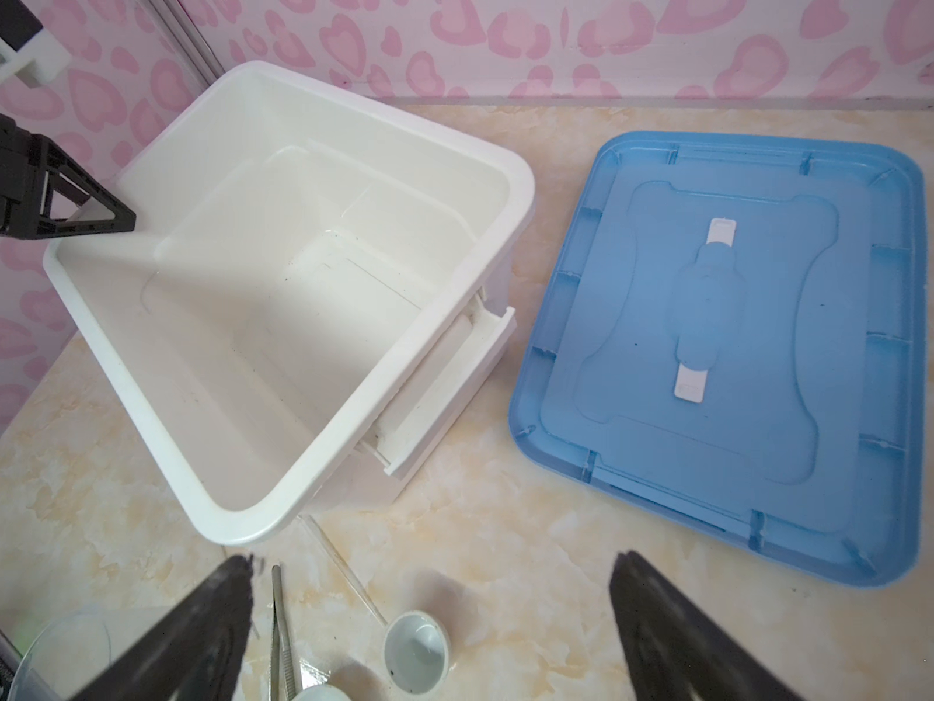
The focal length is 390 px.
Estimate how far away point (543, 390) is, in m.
0.330
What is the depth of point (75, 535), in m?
0.403
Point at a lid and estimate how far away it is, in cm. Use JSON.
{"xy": [719, 390], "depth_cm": 29.3}
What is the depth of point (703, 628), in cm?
6.9
